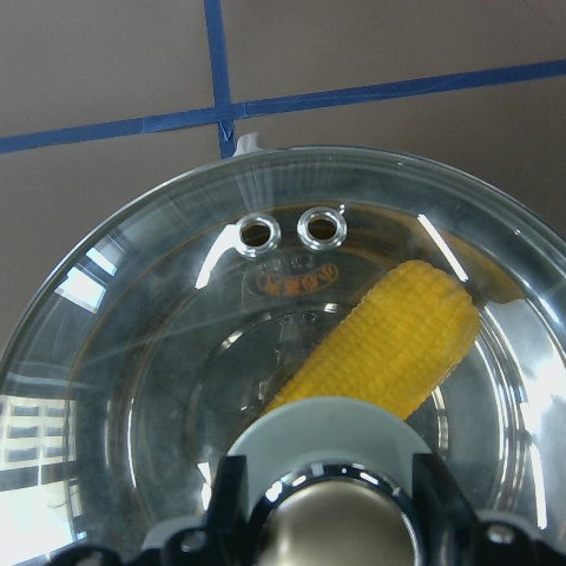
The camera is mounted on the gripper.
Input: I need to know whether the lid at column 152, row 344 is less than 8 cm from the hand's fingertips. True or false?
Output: False
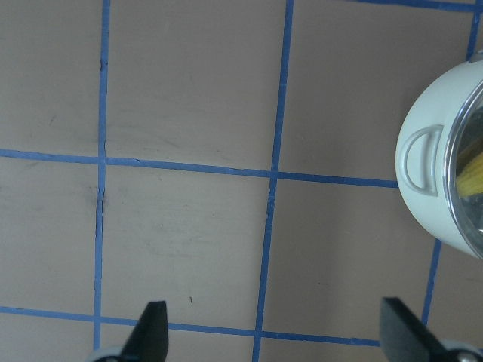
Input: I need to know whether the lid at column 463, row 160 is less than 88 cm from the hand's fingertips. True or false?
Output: True
